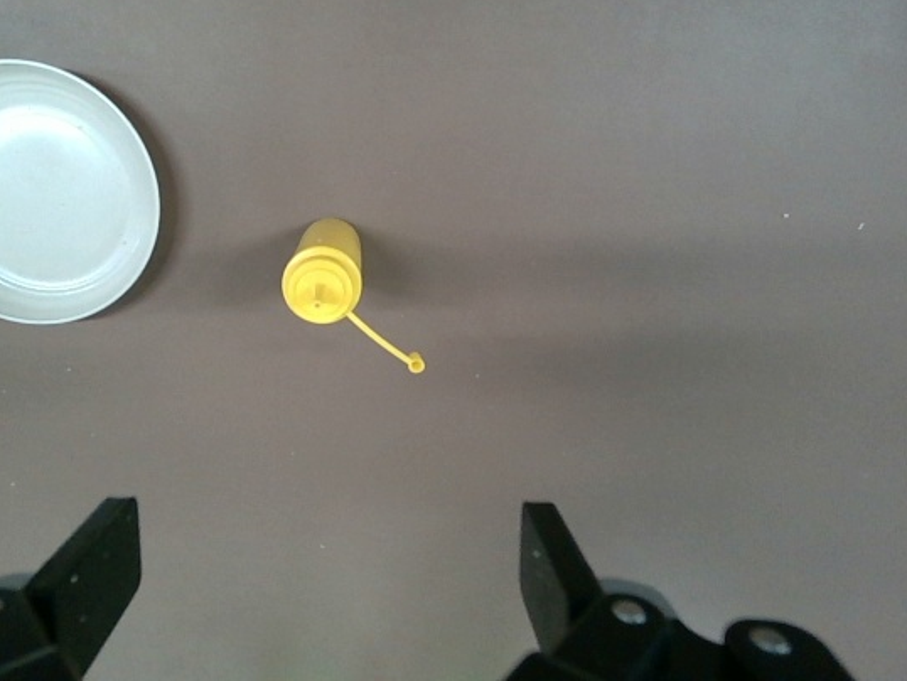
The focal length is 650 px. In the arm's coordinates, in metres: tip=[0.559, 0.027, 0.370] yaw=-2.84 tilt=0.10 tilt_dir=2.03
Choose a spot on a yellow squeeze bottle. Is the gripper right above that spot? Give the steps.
Yellow squeeze bottle: pixel (324, 272)
Where the gripper would land: (349, 300)
Gap right in the picture: about -0.014 m
Gap up in the picture: about 0.018 m
Picture right, in the arm's axes = (cos(yaw), sin(yaw)) = (cos(-2.84), sin(-2.84)) = (-0.955, -0.297)
Picture up, in the arm's axes = (-sin(yaw), cos(yaw)) = (0.297, -0.955)
Move = gap right * picture right + gap up * picture up = -0.014 * (-0.955, -0.297) + 0.018 * (0.297, -0.955) = (0.019, -0.013) m
New position = tip + move = (0.559, 0.027) + (0.019, -0.013) = (0.578, 0.014) m
Distance to move = sqrt(0.019^2 + (-0.013)^2) = 0.023 m
Lined up (within 0.02 m)? 0.023 >= 0.02, so no
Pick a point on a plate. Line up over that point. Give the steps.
Plate: pixel (27, 199)
Where the gripper would land: (349, 300)
Gap right in the picture: about -0.252 m
Gap up in the picture: about 0.051 m
Picture right, in the arm's axes = (cos(yaw), sin(yaw)) = (cos(-2.84), sin(-2.84)) = (-0.955, -0.297)
Picture up, in the arm's axes = (-sin(yaw), cos(yaw)) = (0.297, -0.955)
Move = gap right * picture right + gap up * picture up = -0.252 * (-0.955, -0.297) + 0.051 * (0.297, -0.955) = (0.256, 0.026) m
New position = tip + move = (0.559, 0.027) + (0.256, 0.026) = (0.815, 0.053) m
Distance to move = sqrt(0.256^2 + 0.026^2) = 0.257 m
Lined up already (within 0.02 m)? 0.257 >= 0.02, so no
